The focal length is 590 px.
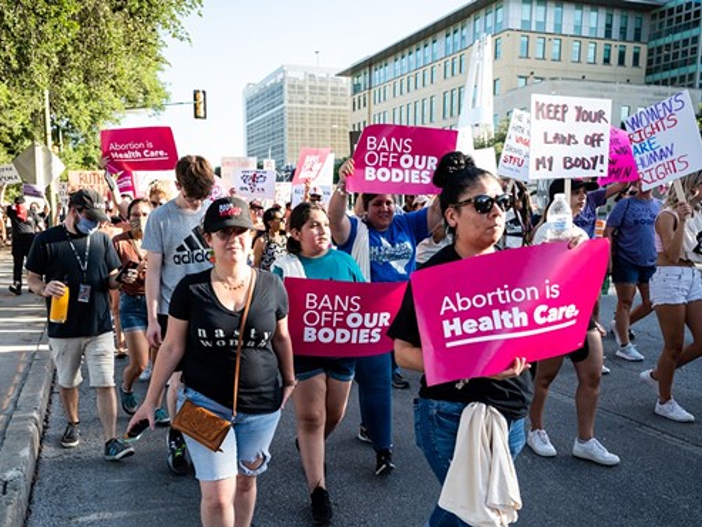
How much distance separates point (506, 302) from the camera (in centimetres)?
233

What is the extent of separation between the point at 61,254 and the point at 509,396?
322cm

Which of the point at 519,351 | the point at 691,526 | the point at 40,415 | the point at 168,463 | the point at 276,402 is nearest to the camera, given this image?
the point at 519,351

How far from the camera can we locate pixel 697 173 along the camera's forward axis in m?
5.68

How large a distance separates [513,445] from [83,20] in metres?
16.5

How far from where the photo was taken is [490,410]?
2254 mm

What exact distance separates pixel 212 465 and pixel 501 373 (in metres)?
1.29

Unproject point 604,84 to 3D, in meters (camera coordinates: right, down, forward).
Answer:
(26.12, -18.51, 63.79)

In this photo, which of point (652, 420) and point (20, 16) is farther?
point (20, 16)

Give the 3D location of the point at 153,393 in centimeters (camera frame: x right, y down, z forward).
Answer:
(-92, 61, 269)

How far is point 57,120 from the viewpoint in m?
22.6

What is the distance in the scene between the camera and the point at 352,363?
12.1 ft

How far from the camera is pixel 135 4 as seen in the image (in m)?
17.0

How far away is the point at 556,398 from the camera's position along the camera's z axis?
5.73 m

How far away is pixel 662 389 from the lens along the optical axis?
17.2 feet

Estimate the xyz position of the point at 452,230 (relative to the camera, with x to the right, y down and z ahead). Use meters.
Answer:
(0.43, -0.14, 2.61)

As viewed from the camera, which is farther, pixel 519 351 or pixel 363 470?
pixel 363 470

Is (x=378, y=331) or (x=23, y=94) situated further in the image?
(x=23, y=94)

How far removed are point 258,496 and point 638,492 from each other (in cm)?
240

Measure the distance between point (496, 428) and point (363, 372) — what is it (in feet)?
5.61

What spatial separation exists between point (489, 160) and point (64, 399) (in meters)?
8.56

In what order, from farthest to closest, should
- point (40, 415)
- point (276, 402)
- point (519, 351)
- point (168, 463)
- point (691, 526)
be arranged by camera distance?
point (40, 415) → point (168, 463) → point (691, 526) → point (276, 402) → point (519, 351)

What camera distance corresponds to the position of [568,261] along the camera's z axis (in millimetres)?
2427
